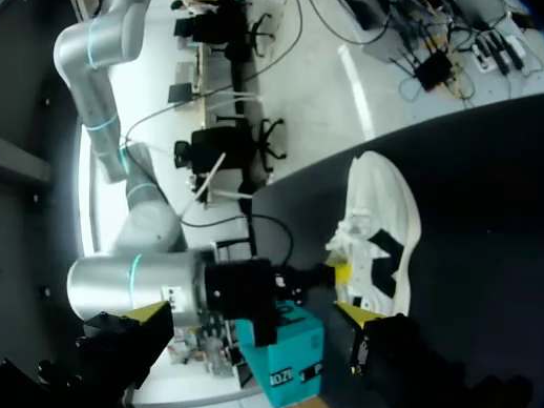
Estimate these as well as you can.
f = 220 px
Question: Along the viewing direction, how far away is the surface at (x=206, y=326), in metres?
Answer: It's about 2.56 metres away.

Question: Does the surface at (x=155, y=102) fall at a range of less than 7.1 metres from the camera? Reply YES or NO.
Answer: YES

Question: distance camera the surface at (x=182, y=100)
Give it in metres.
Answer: 2.64 metres.

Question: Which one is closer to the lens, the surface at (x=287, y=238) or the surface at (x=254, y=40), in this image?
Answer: It's the surface at (x=287, y=238).

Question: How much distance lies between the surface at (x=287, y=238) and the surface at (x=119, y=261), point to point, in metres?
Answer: I get 0.52 metres.

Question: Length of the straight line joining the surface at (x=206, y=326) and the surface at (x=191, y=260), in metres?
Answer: I get 2.92 metres.

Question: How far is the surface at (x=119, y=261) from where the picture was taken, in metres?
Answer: 0.21 metres.

